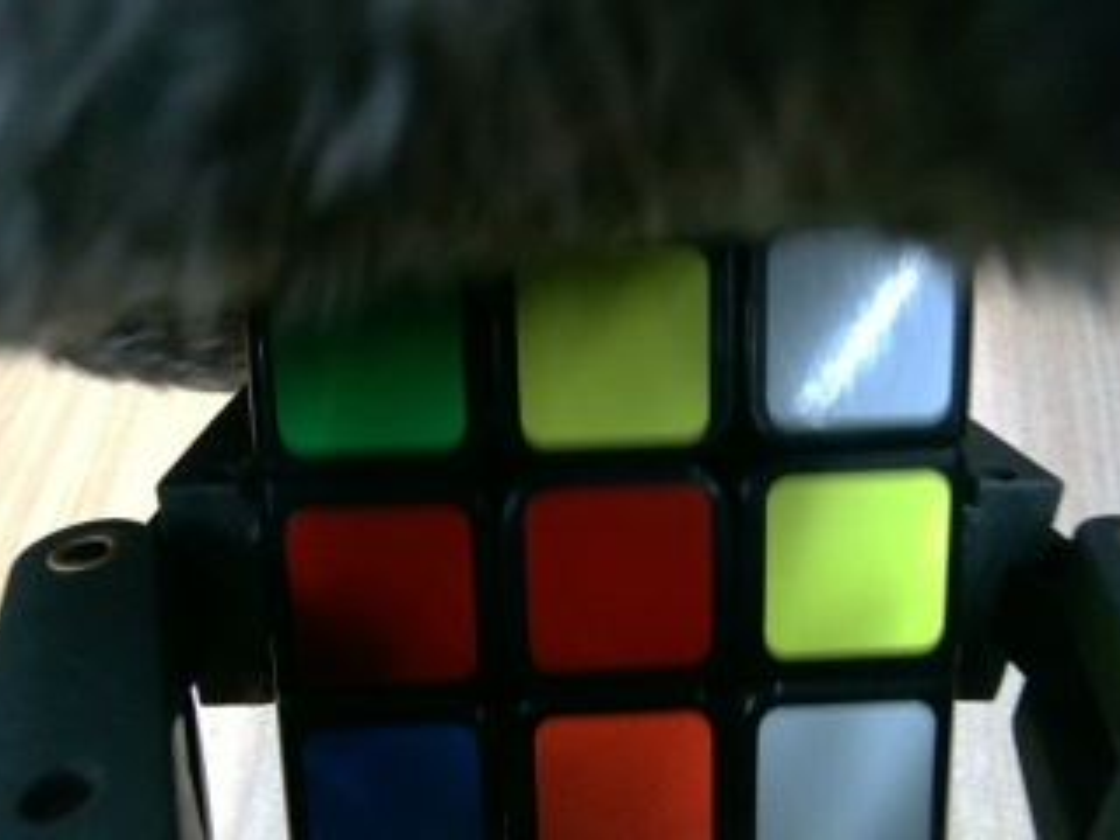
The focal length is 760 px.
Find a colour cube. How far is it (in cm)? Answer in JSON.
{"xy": [614, 463], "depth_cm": 6.7}
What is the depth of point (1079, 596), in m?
0.065
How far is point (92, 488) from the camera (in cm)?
20.7
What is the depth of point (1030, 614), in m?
0.070
